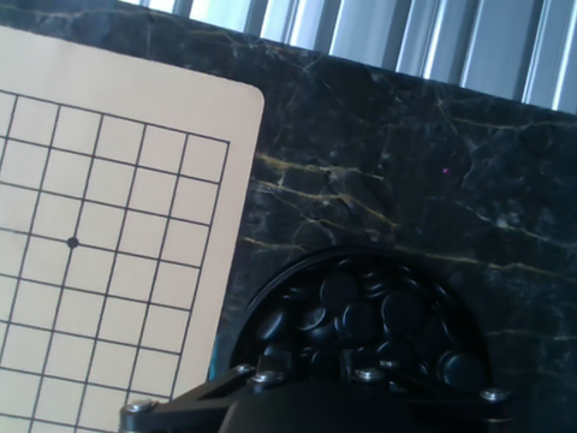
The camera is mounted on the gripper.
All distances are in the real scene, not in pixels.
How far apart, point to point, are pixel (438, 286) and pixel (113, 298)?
It's about 17.3 cm.
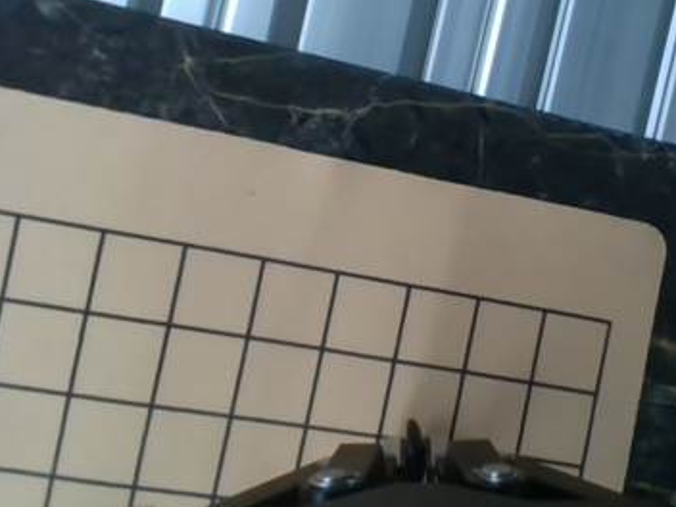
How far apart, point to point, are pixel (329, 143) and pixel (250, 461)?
It's about 9.8 cm.
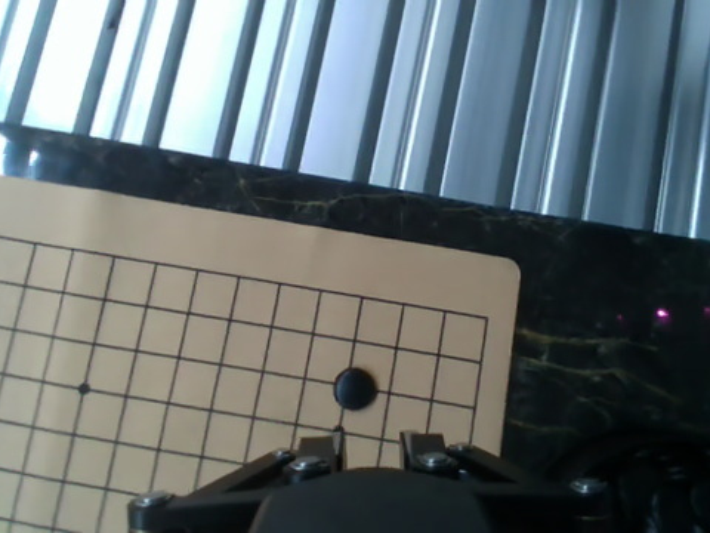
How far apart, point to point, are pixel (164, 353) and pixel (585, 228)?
It's about 23.5 cm.
